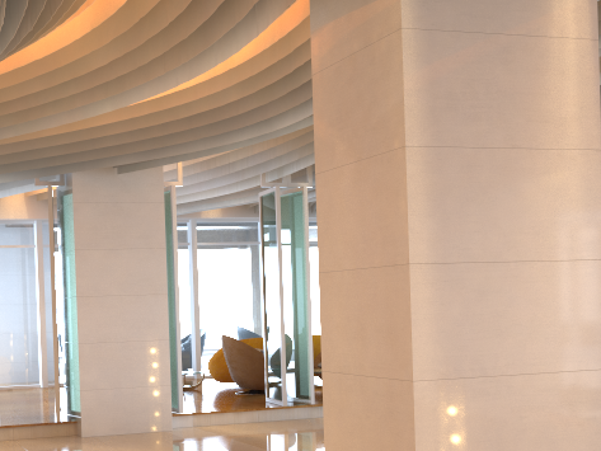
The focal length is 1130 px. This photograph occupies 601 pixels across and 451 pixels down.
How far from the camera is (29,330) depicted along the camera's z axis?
2214 cm

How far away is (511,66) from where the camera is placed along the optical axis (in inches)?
249

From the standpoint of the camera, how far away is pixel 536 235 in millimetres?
6314

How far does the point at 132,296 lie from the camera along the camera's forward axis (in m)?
15.2

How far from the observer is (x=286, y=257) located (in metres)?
17.1

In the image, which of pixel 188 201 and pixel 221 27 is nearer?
pixel 221 27

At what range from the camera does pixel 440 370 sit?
603 centimetres

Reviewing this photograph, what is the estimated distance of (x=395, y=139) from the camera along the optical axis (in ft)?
20.2

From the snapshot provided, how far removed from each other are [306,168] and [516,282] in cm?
1068

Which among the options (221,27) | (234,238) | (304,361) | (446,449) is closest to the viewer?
(446,449)

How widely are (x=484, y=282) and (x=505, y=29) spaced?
1.40 meters

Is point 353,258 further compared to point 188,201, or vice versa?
point 188,201

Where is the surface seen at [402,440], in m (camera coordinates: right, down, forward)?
(0.55, 1.17, 6.08)

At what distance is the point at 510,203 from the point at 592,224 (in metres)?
0.55

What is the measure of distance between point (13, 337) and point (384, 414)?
16914 mm

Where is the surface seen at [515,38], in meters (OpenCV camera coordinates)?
(1.18, -1.02, 6.35)

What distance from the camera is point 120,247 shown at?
49.7ft

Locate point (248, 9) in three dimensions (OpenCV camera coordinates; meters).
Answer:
(-0.34, -1.39, 7.42)

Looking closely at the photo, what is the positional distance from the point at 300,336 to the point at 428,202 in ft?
35.3

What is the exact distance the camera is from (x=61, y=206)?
1577cm

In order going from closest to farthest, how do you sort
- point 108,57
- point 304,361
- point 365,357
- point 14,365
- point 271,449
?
point 365,357 → point 108,57 → point 271,449 → point 304,361 → point 14,365

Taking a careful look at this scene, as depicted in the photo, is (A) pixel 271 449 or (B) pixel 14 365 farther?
(B) pixel 14 365

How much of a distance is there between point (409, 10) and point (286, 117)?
5571 millimetres
